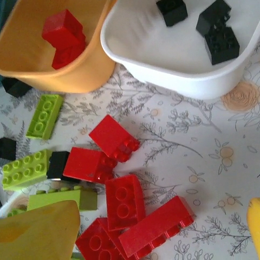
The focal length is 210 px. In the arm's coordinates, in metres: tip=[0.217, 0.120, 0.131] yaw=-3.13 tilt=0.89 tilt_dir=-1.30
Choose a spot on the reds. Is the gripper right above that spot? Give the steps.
Reds: at (124, 200)
Going straight down, the gripper lands at: (200, 215)
Error right in the image ≈ -0.068 m
Error up in the image ≈ 0.015 m
Image right, in the arm's axes = (cos(yaw), sin(yaw)) = (cos(-3.13), sin(-3.13)) = (-1.000, -0.012)
Image up, in the arm's axes = (-sin(yaw), cos(yaw)) = (0.012, -1.000)
Move = error right · image right + error up · image up = -0.068 · (-1.000, -0.012) + 0.015 · (0.012, -1.000) = (0.068, -0.014) m
Target = tip + move = (0.217, 0.120) + (0.068, -0.014) = (0.285, 0.106) m
Length of the move = √(0.068² + (-0.014)²) = 0.069 m
Lined up (within 0.02 m)? 0.069 ≥ 0.02, so no
